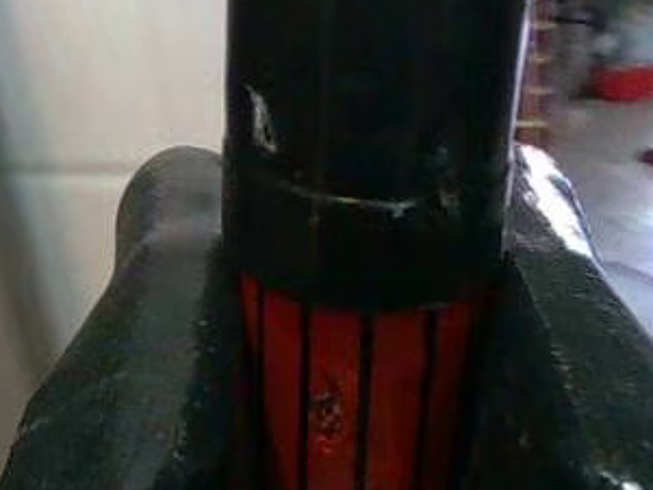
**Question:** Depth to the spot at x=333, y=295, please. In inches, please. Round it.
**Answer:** 3 inches

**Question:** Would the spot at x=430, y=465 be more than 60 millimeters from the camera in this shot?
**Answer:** Yes

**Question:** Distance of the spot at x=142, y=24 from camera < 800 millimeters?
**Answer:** Yes

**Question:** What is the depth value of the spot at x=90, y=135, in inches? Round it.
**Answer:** 25 inches

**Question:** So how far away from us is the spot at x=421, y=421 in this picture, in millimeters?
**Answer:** 74 millimeters

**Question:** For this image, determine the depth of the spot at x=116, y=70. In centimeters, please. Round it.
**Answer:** 59 centimeters

